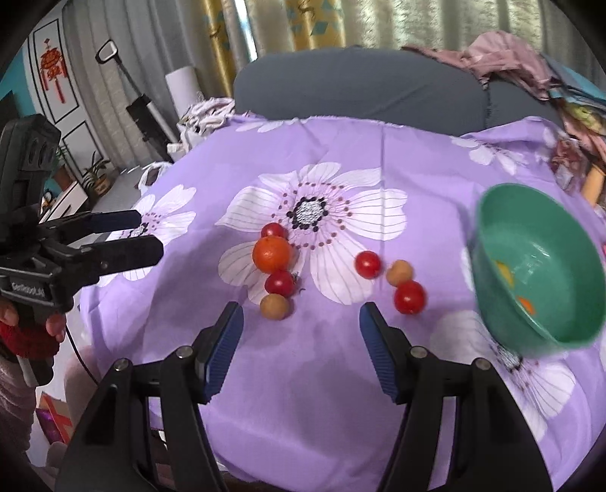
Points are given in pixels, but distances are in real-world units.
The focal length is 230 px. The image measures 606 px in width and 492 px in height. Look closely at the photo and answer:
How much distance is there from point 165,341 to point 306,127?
50.9 cm

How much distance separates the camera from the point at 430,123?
18.32 inches

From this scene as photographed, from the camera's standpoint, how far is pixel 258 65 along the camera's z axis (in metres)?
0.558

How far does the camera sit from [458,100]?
398mm

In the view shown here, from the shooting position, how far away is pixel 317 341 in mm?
190

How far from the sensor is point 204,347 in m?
0.077

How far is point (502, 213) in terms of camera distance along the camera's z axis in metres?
0.206

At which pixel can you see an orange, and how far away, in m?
(272,254), 0.230 m

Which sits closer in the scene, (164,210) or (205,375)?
(205,375)

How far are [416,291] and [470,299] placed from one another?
0.052 m

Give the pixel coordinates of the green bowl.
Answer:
(530, 265)

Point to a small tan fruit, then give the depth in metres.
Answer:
[274, 305], 0.202 metres

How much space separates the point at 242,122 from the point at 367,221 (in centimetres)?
57.4

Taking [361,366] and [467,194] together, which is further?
[467,194]

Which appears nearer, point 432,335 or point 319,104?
point 432,335

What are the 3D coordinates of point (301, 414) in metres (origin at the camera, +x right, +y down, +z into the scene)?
(-0.002, 0.120, 0.136)

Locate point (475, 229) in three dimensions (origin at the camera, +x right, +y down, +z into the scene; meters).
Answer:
(0.221, -0.024, 0.240)

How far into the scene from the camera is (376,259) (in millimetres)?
220

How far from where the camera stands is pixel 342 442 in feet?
0.377

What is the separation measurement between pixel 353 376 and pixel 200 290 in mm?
171
